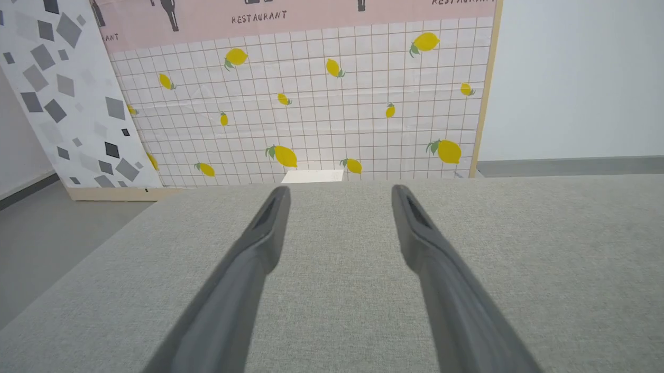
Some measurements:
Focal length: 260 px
The z-distance from the camera to pixel (538, 196) is 360 millimeters.
Measured from the camera, pixel (342, 252) is 291 millimeters away.
In this photo, of pixel (305, 324) and pixel (84, 156), the one closer to the camera is pixel (305, 324).
Taking depth into account, pixel (84, 156) and pixel (600, 47) are 2104 millimeters apart.
Measured in 3D, the distance from pixel (190, 150) to pixel (342, 252) is 953 millimeters.
Of pixel (600, 47) and pixel (376, 241), the one farther from the camera is pixel (600, 47).
